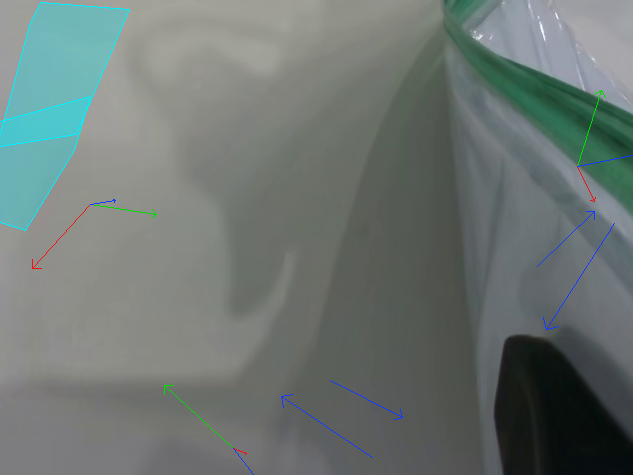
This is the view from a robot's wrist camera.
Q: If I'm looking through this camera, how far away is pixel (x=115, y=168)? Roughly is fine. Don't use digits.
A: ten inches
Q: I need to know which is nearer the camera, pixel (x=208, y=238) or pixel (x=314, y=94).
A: pixel (x=208, y=238)
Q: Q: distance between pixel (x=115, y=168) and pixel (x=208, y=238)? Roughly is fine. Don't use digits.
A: two inches
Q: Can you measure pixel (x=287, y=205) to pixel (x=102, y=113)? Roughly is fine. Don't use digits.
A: three inches
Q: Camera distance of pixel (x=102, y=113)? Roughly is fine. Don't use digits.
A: ten inches
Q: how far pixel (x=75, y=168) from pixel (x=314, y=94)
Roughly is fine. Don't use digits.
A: four inches
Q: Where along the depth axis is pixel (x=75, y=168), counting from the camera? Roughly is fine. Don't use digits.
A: nine inches
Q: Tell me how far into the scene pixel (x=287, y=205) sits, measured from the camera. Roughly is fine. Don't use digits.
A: ten inches
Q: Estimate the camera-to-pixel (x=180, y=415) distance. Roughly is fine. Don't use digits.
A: nine inches
